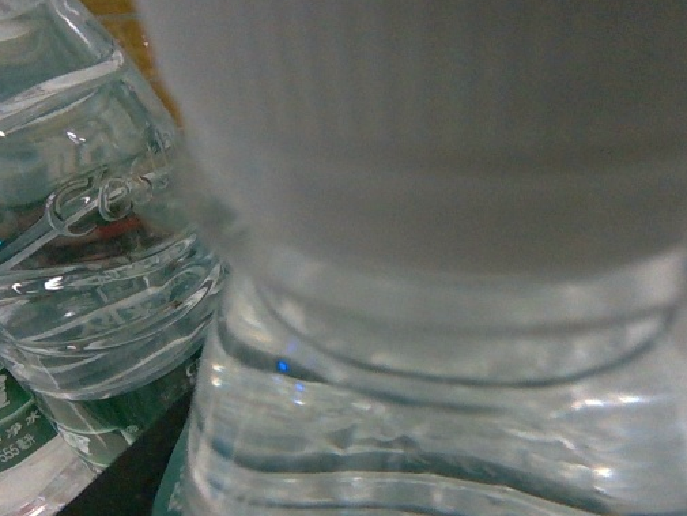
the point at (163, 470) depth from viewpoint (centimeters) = 7.5
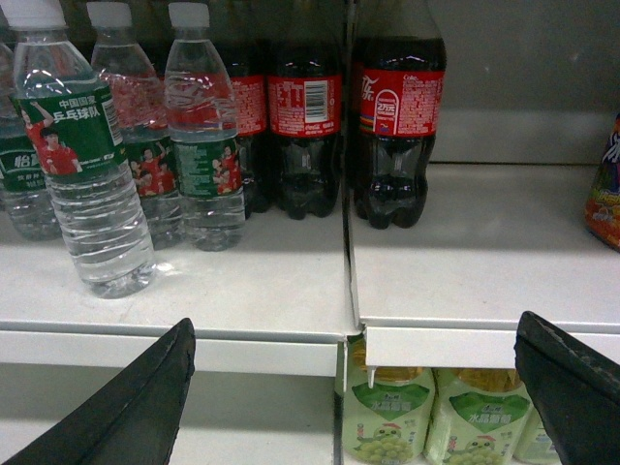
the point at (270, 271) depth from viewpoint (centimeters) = 37.5
